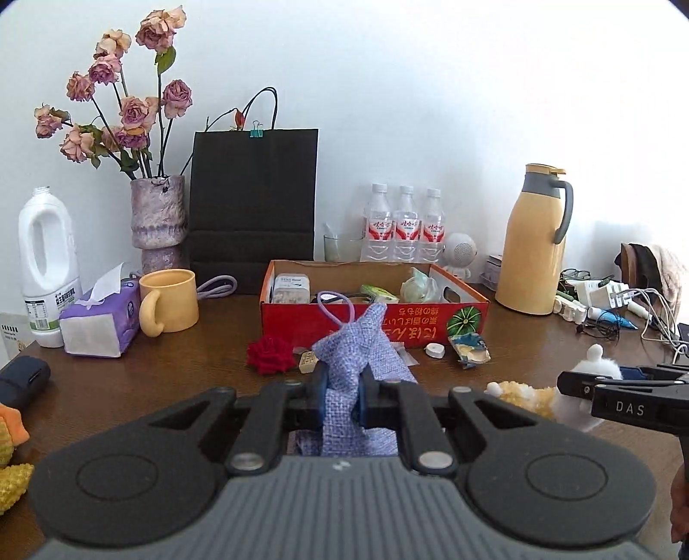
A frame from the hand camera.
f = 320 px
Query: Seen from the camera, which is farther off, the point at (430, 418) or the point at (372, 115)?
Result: the point at (372, 115)
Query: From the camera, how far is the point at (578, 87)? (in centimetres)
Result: 65.2 centimeters
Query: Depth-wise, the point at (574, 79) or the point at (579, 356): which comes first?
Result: the point at (579, 356)
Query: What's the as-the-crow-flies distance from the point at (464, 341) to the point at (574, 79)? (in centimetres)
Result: 94.2 centimeters
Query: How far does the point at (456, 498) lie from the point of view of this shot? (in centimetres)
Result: 4.6 centimeters
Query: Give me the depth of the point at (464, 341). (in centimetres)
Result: 42.3 centimeters
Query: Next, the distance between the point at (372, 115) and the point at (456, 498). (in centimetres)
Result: 75.0 centimeters
